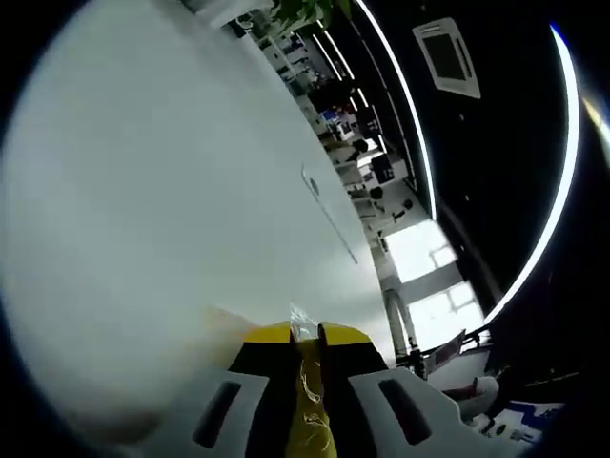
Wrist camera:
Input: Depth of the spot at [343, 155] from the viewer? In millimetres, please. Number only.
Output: 2536
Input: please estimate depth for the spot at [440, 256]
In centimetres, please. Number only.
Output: 452
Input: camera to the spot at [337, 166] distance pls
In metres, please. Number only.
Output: 2.53
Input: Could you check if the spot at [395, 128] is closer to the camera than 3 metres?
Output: no
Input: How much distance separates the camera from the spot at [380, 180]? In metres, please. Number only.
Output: 3.62
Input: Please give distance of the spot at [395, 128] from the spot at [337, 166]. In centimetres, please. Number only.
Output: 442
